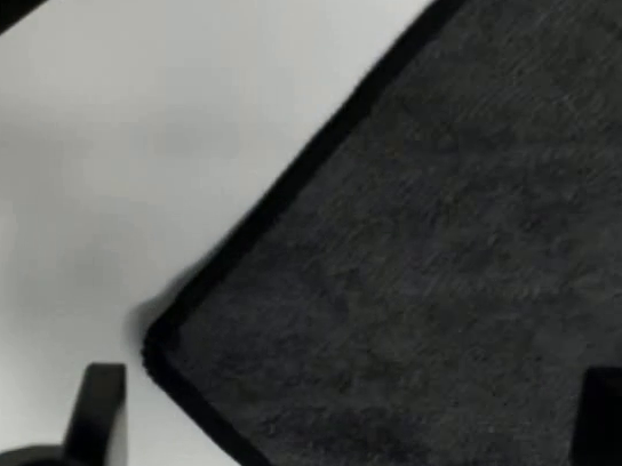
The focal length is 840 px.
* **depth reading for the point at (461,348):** 23.6 cm
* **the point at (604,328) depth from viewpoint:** 24.5 cm
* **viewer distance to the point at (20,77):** 21.4 cm
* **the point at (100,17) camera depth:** 21.9 cm
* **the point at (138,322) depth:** 21.8 cm
